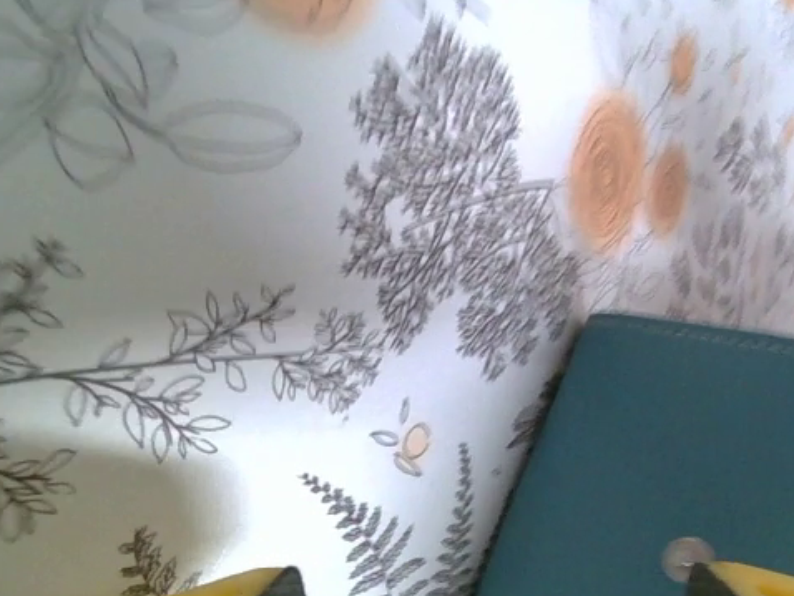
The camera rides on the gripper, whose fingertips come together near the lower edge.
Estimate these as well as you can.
Quick sanity check: is the teal cover at (731,439) closer than 10 cm to the end effector tips? Answer in JSON.
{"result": true}
